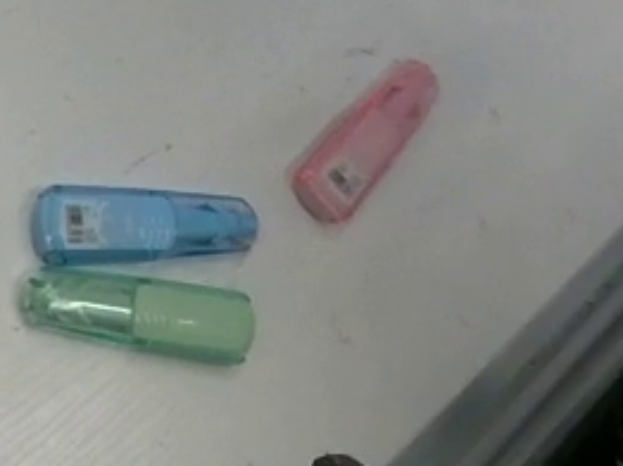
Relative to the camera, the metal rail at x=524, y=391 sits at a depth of 435 mm.
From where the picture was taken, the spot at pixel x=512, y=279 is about 440 mm away.
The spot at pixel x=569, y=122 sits 479 mm from the camera.
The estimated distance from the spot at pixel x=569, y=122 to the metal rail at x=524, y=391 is 131 mm.
